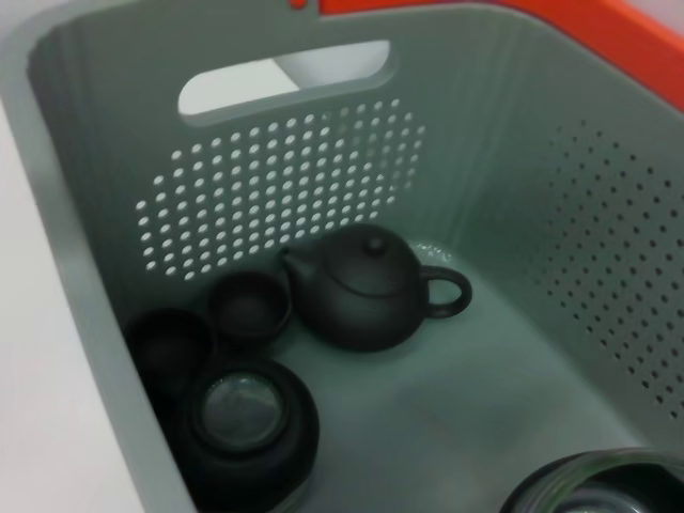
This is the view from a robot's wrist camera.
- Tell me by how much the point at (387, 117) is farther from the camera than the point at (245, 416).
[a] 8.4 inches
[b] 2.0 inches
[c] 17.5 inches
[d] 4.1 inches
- [b]
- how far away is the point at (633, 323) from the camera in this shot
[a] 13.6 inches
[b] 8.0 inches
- [a]
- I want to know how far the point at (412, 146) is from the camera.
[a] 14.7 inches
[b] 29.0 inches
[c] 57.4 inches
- [a]
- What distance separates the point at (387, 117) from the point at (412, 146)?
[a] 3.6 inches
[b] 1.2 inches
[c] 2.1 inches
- [b]
